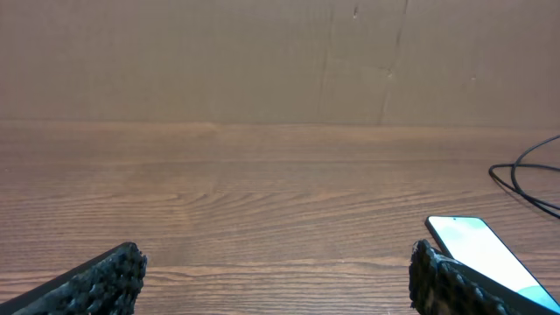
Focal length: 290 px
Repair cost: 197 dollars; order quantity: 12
Input: Please report the distance between the lens and the surface at column 295, row 250. I need it in centimeters.
Output: 31.8 centimetres
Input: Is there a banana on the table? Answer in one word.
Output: No
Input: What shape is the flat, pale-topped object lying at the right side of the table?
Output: rectangular with rounded corners
Input: Range to the surface at column 317, row 121 (centimeters)?
Output: 63.8 centimetres
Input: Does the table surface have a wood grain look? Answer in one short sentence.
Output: Yes, the surface shows a wood grain pattern.
Input: How far is the surface at column 317, row 121 located from the brown cardboard wall located at column 262, row 60 (centimeters)?
Output: 17.8 centimetres
Input: I'd like the distance from the camera to the brown cardboard wall located at column 262, row 60. I need it in centimeters.
Output: 56.7 centimetres
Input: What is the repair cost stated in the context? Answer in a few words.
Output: 197 dollars
